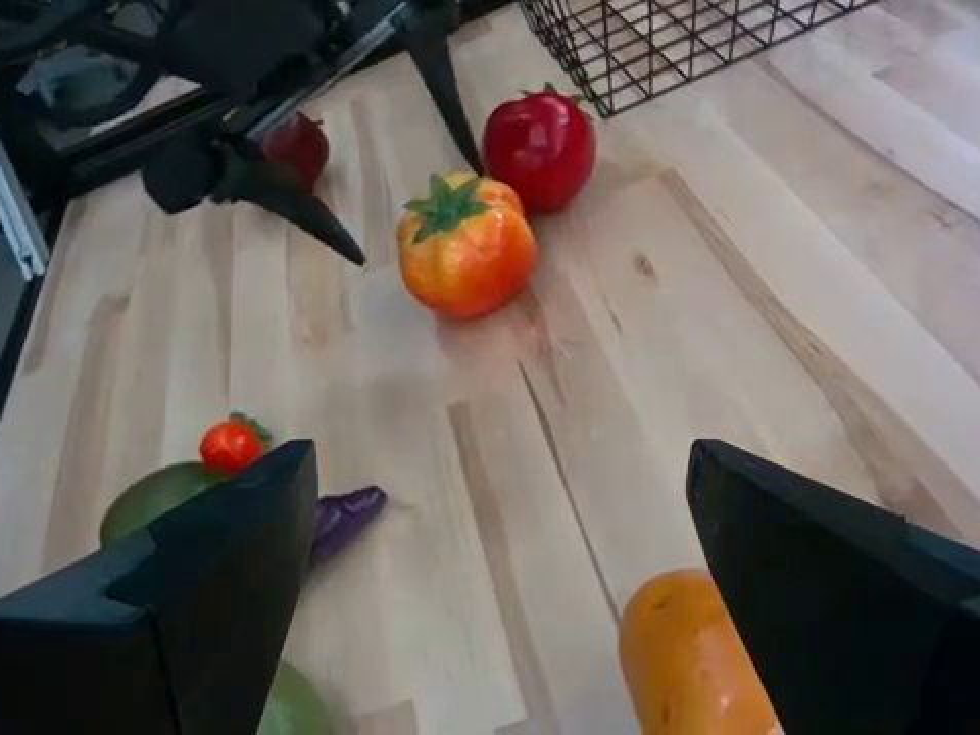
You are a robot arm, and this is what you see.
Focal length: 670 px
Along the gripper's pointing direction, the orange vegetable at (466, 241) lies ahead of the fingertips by 246 millimetres.
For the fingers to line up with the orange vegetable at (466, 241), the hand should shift 7 millimetres to the left.
